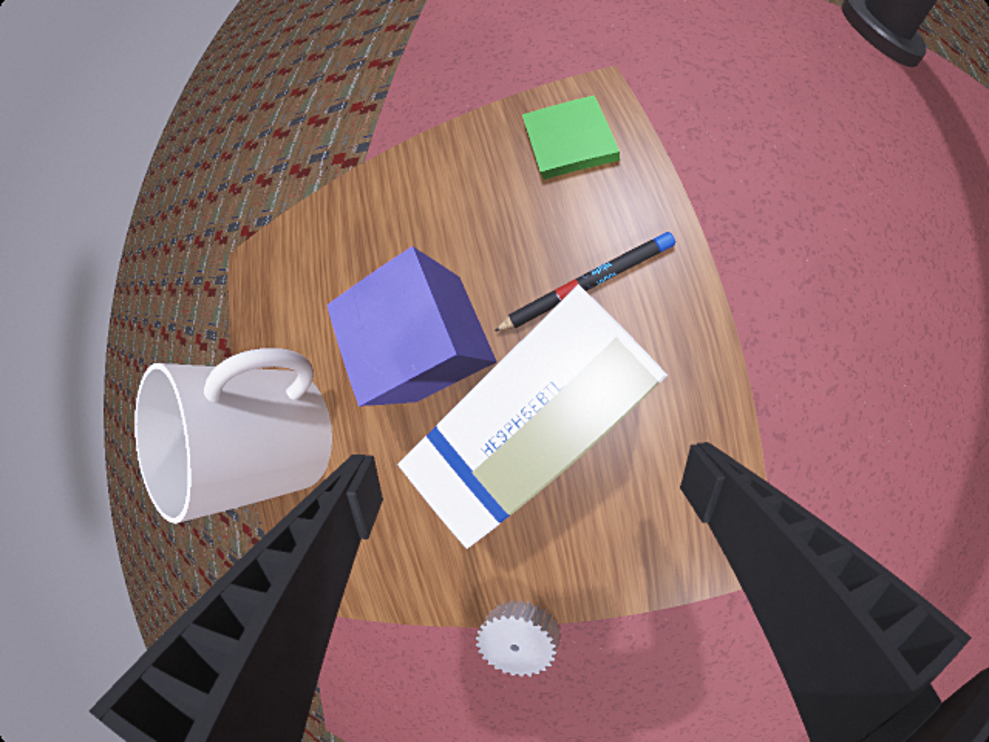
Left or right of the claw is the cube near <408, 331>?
left
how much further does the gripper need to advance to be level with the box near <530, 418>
1.7 cm
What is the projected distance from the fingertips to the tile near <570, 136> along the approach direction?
14.3 cm
